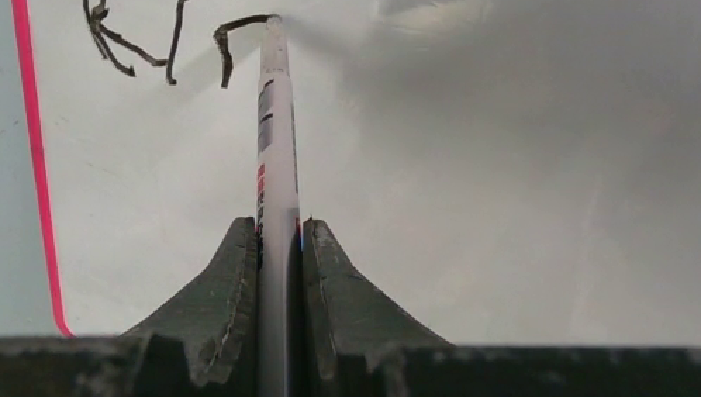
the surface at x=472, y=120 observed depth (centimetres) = 20.5
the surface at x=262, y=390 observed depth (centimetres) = 10.0
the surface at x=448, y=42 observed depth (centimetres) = 18.9
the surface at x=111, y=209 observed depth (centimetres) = 25.3
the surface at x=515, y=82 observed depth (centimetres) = 19.4
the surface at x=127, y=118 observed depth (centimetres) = 22.2
